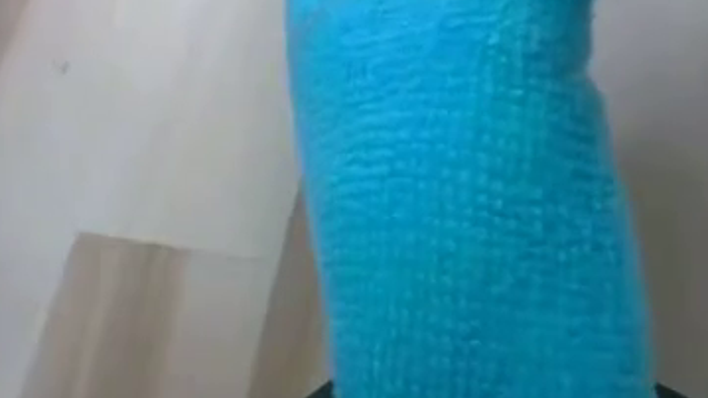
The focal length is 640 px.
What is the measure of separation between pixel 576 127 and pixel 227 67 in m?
0.096

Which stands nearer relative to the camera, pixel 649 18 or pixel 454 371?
pixel 454 371

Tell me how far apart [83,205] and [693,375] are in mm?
129

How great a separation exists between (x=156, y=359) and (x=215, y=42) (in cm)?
7.5

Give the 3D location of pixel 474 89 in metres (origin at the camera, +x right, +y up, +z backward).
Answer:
(0.015, 0.013, -0.079)

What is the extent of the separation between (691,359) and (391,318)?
7.3 centimetres

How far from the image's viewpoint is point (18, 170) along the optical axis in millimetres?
148

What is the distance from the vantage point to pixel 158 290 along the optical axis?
13.2cm

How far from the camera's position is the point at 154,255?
0.136 metres

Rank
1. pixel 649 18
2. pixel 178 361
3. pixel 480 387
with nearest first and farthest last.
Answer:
pixel 480 387 → pixel 178 361 → pixel 649 18

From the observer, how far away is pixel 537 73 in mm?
78

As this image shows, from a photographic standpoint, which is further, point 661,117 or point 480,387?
point 661,117

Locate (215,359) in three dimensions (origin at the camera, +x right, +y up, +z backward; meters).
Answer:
(-0.027, -0.031, -0.125)

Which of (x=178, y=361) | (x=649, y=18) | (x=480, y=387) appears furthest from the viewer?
(x=649, y=18)

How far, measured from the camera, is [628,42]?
0.487 feet

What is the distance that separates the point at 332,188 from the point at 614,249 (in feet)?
0.120

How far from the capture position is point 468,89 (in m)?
0.079

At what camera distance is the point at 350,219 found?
8.3cm

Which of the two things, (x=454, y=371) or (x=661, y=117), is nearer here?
(x=454, y=371)

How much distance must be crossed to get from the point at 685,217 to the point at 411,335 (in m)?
0.082

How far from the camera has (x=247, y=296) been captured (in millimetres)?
130

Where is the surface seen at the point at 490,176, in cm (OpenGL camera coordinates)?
(1.6, 0.3, -7.7)

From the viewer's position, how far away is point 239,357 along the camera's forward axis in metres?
0.125
